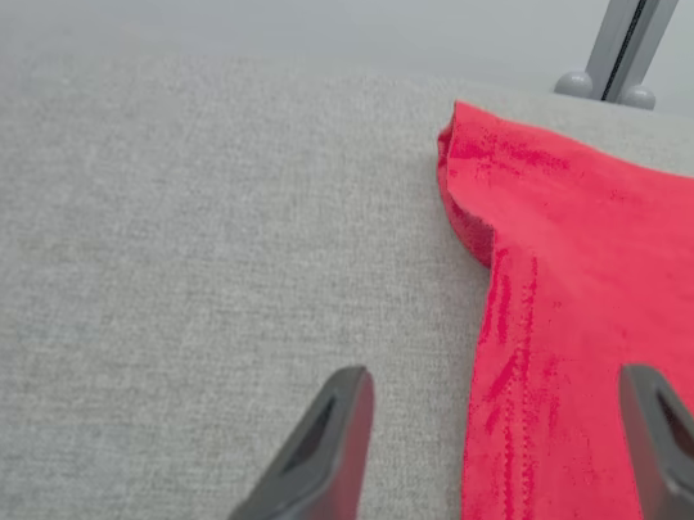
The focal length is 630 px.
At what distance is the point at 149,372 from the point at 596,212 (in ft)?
0.53

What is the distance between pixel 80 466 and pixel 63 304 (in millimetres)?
53

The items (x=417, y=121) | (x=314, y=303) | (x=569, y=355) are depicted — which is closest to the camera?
(x=569, y=355)

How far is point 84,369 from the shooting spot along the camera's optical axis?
0.582ft

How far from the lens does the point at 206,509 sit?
5.88 inches

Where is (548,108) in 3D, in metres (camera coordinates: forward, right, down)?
(0.326, 0.105, -0.081)

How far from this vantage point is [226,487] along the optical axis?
153 mm

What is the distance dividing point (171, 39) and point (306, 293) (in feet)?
0.59

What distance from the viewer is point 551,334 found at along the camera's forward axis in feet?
0.56

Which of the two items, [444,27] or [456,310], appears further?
[444,27]

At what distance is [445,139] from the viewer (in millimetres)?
245

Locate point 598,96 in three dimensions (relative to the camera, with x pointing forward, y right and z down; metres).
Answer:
(0.668, 0.272, -0.182)

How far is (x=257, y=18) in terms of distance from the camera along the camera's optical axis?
66.2cm

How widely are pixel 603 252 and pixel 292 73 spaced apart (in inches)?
6.70

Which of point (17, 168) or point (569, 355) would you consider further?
point (17, 168)

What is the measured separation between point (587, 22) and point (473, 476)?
1.944ft

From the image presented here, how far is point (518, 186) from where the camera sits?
22.9 centimetres

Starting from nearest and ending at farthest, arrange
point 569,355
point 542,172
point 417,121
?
point 569,355
point 542,172
point 417,121

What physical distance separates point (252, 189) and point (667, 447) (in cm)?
18.7

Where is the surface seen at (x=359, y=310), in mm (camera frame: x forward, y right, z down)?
(196, 4, 15)

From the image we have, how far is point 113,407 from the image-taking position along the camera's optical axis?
0.555ft

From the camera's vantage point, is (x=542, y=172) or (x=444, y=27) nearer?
(x=542, y=172)

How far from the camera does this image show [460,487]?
152mm
